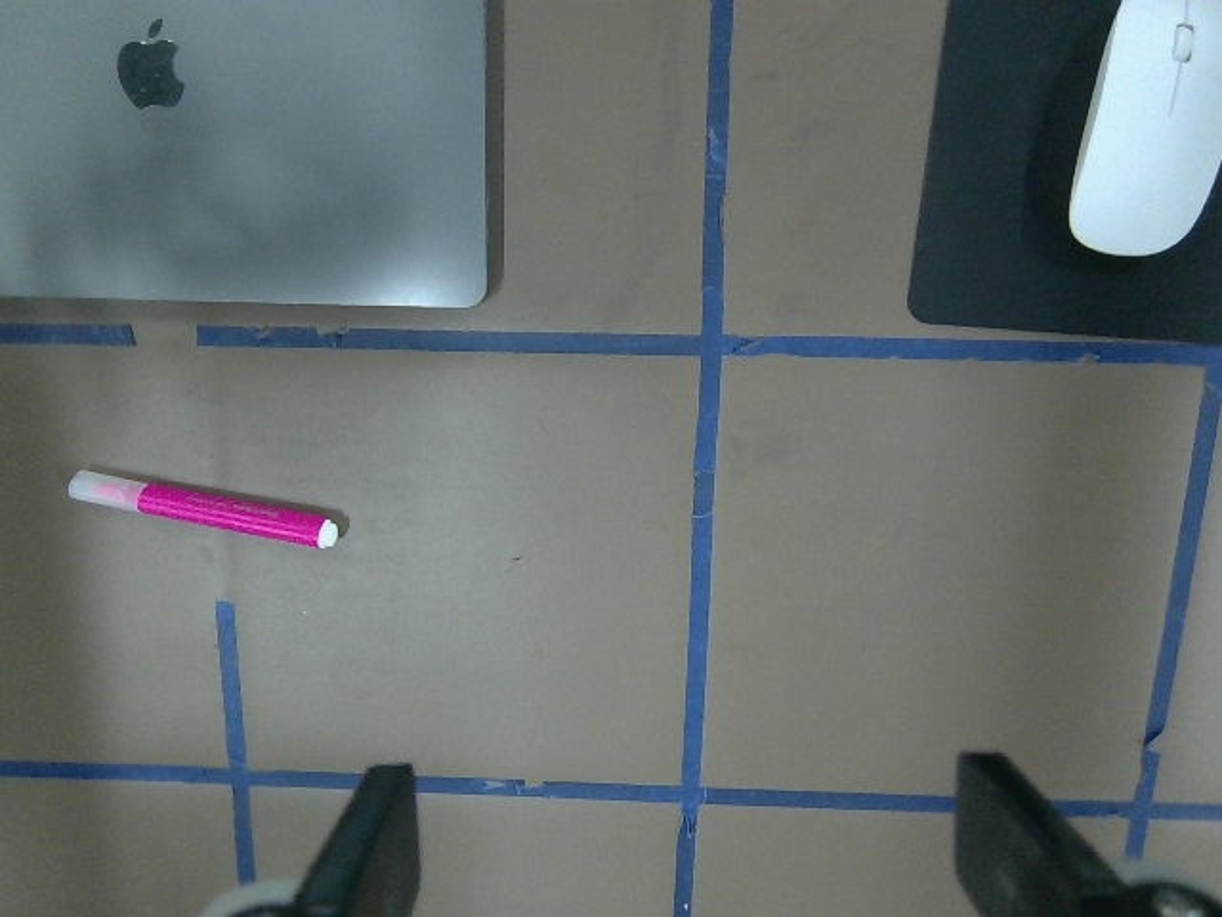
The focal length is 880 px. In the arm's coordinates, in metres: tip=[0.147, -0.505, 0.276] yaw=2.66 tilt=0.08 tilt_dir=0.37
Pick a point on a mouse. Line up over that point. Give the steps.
Mouse: at (1152, 138)
Where the gripper would land: (670, 489)
Gap right in the image ≈ 0.208 m
Gap up in the image ≈ 0.156 m
Image right, in the arm's axes = (cos(yaw), sin(yaw)) = (cos(2.66), sin(2.66)) = (-0.886, 0.463)
Image up, in the arm's axes = (-sin(yaw), cos(yaw)) = (-0.463, -0.886)
Move = gap right × image right + gap up × image up = 0.208 × (-0.886, 0.463) + 0.156 × (-0.463, -0.886) = (-0.257, -0.042) m
Goal = tip + move = (0.147, -0.505) + (-0.257, -0.042) = (-0.110, -0.547) m
Length of the move = √((-0.257)² + (-0.042)²) = 0.260 m
Lined up to begin with (within 0.02 m)? 0.260 ≥ 0.02, so no
